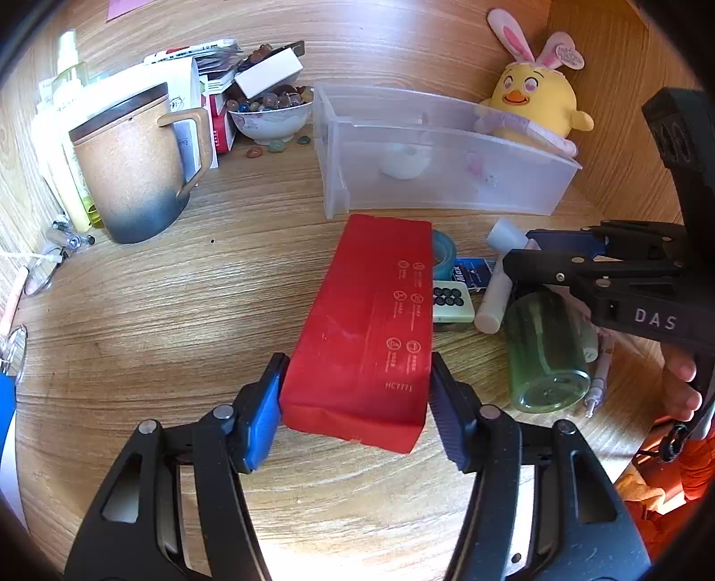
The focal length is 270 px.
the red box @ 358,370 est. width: 2 in
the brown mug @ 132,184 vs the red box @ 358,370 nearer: the red box
